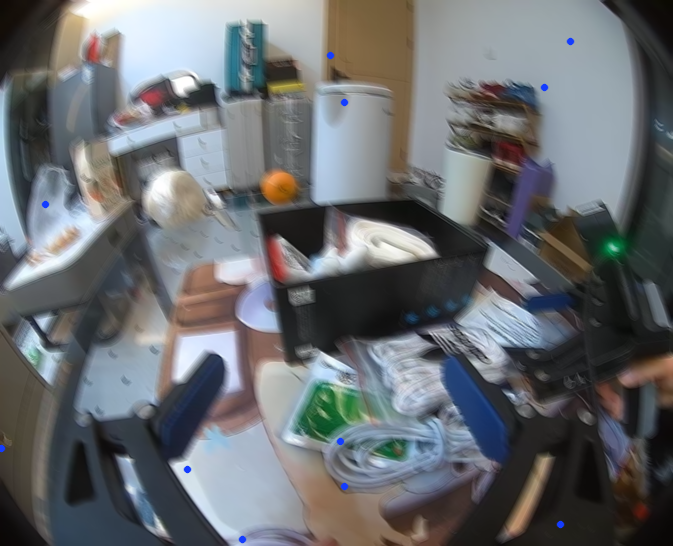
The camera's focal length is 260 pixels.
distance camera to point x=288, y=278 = 19 centimetres
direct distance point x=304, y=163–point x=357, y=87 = 161 centimetres
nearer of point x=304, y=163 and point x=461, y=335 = point x=461, y=335
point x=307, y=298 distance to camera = 15 centimetres
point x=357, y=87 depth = 32 centimetres
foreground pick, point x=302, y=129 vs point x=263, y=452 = point x=263, y=452
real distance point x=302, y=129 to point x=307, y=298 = 185 centimetres
